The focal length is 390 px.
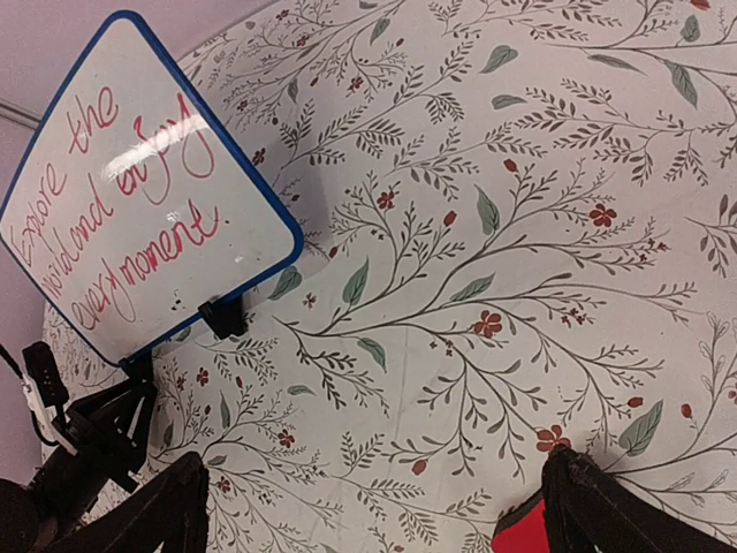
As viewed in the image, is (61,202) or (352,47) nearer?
(61,202)

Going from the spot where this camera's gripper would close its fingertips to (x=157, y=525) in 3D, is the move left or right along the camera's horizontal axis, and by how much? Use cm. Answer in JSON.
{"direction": "left", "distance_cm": 4.5}

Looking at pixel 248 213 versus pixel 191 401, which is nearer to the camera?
pixel 248 213

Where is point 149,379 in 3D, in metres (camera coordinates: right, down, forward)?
(-0.224, 0.106, 0.346)

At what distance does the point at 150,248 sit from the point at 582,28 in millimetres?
354

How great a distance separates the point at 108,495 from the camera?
37.7 centimetres

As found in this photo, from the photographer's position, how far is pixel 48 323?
1.839ft

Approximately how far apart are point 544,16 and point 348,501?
367 mm

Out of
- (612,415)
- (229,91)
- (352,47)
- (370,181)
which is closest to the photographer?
(612,415)

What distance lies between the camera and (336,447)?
0.242 meters

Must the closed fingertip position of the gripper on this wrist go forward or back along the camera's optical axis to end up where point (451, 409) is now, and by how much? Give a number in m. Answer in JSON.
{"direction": "forward", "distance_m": 0.119}

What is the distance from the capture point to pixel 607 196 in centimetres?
19.1

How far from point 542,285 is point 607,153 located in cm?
8.9

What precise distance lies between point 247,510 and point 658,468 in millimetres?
290

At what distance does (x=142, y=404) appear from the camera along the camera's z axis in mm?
323

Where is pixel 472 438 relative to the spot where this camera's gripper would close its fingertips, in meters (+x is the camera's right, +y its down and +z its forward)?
(0.056, 0.040, 0.110)

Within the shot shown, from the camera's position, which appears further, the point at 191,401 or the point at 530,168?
the point at 191,401

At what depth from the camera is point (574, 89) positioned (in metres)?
0.209

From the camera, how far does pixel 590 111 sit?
0.664ft

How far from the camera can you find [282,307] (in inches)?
11.20

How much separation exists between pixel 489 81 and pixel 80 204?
1.056 ft

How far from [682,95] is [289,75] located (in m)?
0.326

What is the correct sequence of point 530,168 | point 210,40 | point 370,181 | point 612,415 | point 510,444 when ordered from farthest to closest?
point 210,40
point 370,181
point 530,168
point 510,444
point 612,415

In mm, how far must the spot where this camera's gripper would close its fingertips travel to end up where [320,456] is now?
172

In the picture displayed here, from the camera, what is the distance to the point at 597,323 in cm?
18.4

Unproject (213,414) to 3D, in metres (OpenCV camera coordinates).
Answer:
(-0.133, 0.118, 0.301)

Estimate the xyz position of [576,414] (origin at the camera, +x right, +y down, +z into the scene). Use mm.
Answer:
(109, 74, 179)
